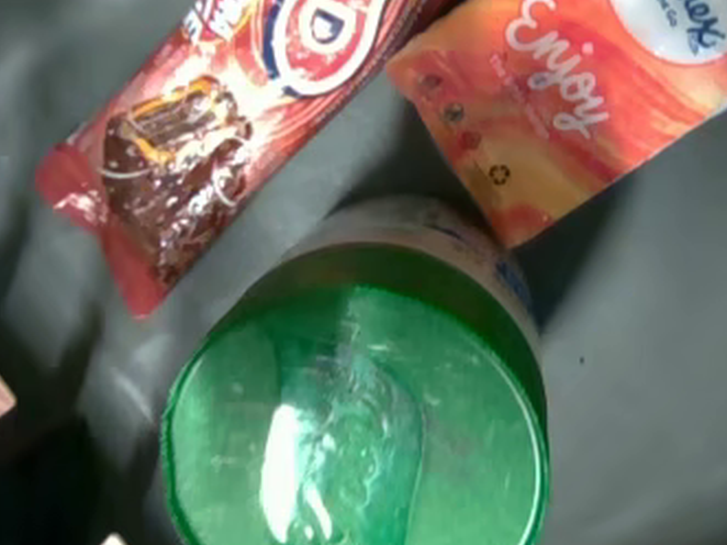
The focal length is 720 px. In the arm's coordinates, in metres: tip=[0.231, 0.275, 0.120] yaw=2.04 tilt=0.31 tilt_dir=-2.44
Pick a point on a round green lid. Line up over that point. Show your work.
Round green lid: at (356, 449)
Spot straight below the gripper: (427, 401)
Offset right in the image ≈ -0.011 m
Offset up in the image ≈ -0.009 m
Image right, in the arm's axes = (cos(yaw), sin(yaw)) = (cos(2.04), sin(2.04)) = (-0.452, 0.892)
Image up, in the arm's axes = (-sin(yaw), cos(yaw)) = (-0.892, -0.452)
Move = offset right · image right + offset up · image up = -0.011 · (-0.452, 0.892) + (-0.009) · (-0.892, -0.452) = (0.013, -0.006) m
Goal = tip + move = (0.231, 0.275) + (0.013, -0.006) = (0.244, 0.269) m
Length of the move = √(0.013² + (-0.006)²) = 0.014 m
Lined up to begin with (within 0.02 m)? 0.014 < 0.02, so yes
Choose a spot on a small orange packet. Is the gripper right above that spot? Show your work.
Small orange packet: at (609, 45)
Spot straight below the gripper: (427, 401)
Offset right in the image ≈ 0.034 m
Offset up in the image ≈ 0.058 m
Image right, in the arm's axes = (cos(yaw), sin(yaw)) = (cos(2.04), sin(2.04)) = (-0.452, 0.892)
Image up, in the arm's axes = (-sin(yaw), cos(yaw)) = (-0.892, -0.452)
Move = offset right · image right + offset up · image up = 0.034 · (-0.452, 0.892) + 0.058 · (-0.892, -0.452) = (-0.067, 0.004) m
Goal = tip + move = (0.231, 0.275) + (-0.067, 0.004) = (0.164, 0.279) m
Length of the move = √((-0.067)² + 0.004²) = 0.067 m
Lined up (within 0.02 m)? 0.067 ≥ 0.02, so no
